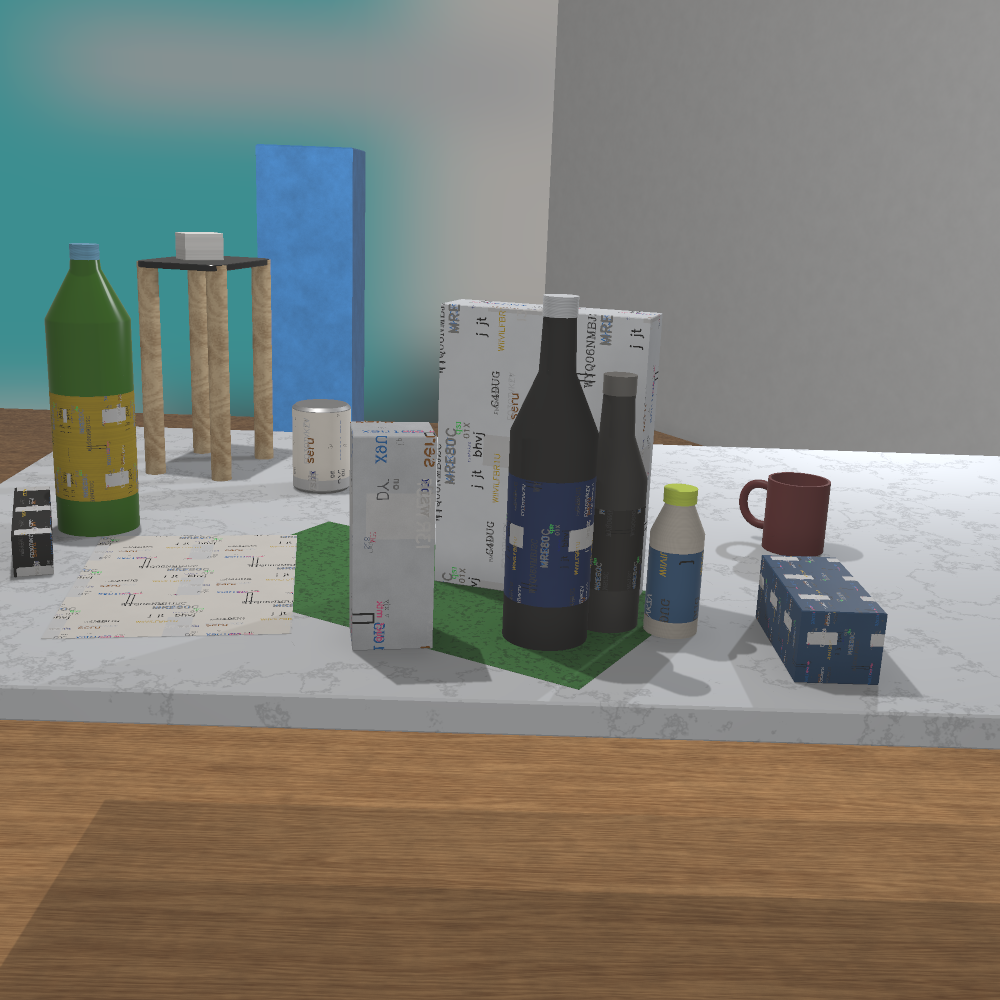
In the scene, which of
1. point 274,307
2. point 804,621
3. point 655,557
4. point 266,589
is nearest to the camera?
point 804,621

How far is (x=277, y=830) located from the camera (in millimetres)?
2103

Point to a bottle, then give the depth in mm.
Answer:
(675, 566), 1031 mm

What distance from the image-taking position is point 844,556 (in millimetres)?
1309

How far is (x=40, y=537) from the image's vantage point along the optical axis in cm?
114.0

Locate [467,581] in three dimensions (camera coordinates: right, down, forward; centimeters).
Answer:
(-3.2, 8.1, 116.4)

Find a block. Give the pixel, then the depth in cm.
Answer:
[199,246], 150.9 cm

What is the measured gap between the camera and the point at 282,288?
3.34 meters

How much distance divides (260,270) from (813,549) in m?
0.82

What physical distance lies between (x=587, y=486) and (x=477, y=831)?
1.30m

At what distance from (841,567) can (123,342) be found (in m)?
0.77

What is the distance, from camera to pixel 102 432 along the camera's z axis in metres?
1.25

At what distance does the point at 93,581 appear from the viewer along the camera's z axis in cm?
113.7

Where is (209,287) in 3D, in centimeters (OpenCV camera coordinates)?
(-36.4, -26.6, 146.2)

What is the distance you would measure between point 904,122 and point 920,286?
0.60 metres

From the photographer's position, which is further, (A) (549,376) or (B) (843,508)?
(B) (843,508)

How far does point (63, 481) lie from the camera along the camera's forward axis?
4.156ft

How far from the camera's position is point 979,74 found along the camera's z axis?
13.051 ft
